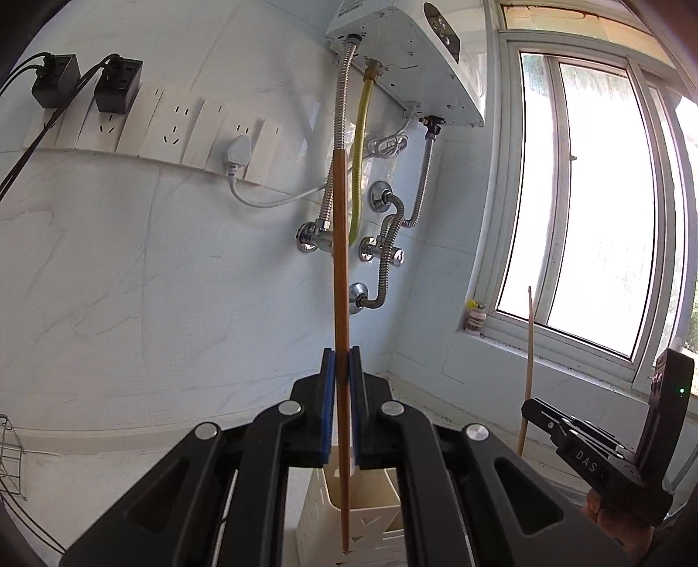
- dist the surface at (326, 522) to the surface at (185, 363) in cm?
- 27.9 cm
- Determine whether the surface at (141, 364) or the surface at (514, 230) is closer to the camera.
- the surface at (141, 364)
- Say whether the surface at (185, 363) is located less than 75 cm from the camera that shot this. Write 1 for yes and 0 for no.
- 1
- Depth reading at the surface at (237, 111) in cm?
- 25.9 cm
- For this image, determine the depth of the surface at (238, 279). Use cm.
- 34.8 cm
